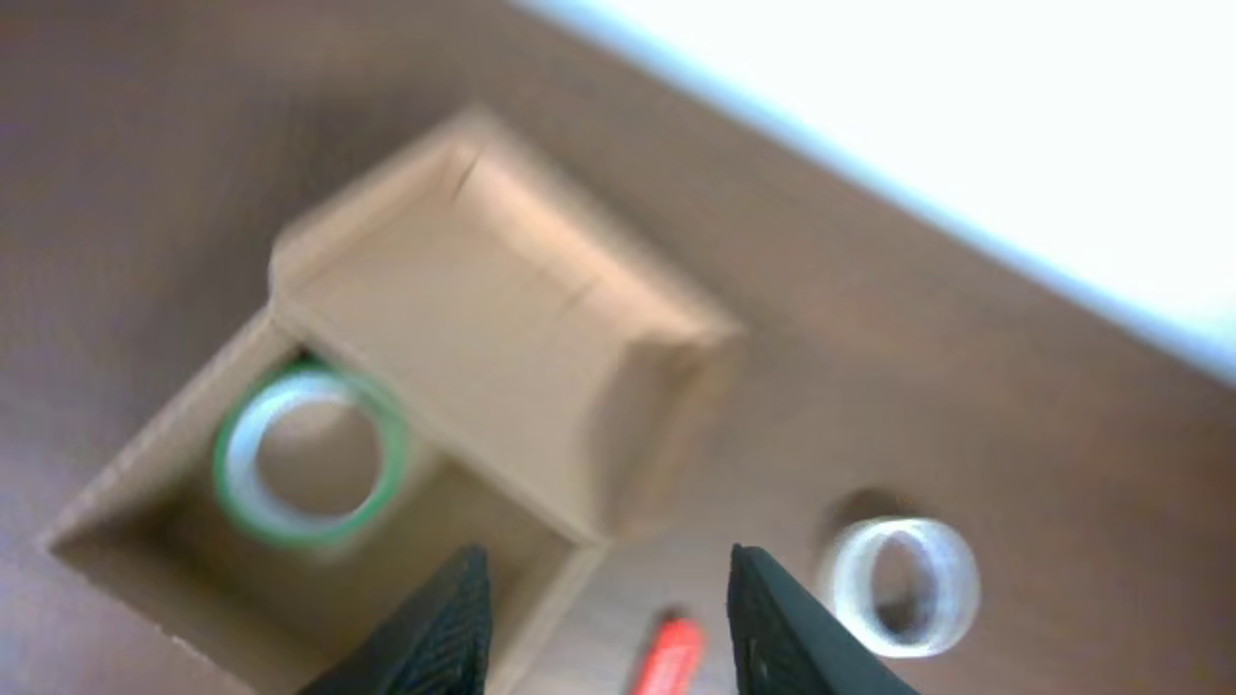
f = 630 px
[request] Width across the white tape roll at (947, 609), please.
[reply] The white tape roll at (947, 609): about 97 mm.
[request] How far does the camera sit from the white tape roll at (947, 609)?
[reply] It's roughly 468 mm from the lens.
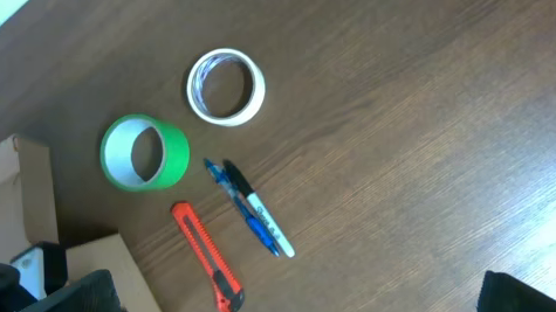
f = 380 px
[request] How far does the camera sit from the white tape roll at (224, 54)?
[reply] It's roughly 459 mm from the lens.
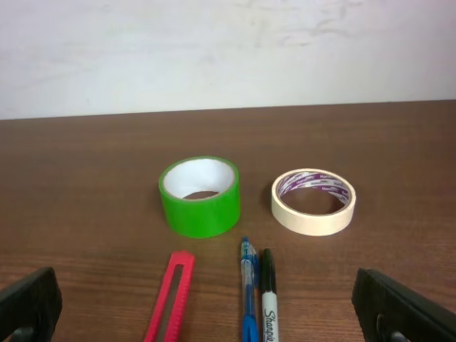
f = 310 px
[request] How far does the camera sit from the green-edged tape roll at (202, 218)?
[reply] It's roughly 322 mm from the lens.
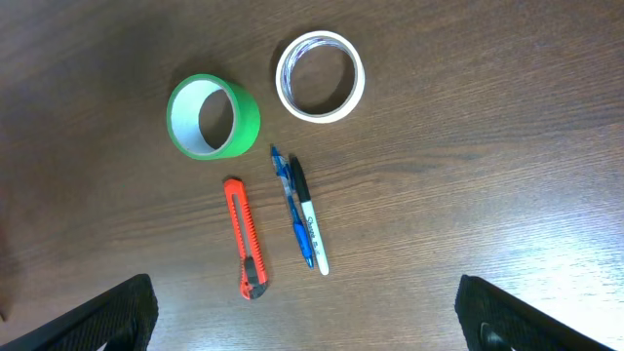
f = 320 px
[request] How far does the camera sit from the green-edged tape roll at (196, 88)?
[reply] It's roughly 352 mm from the lens.
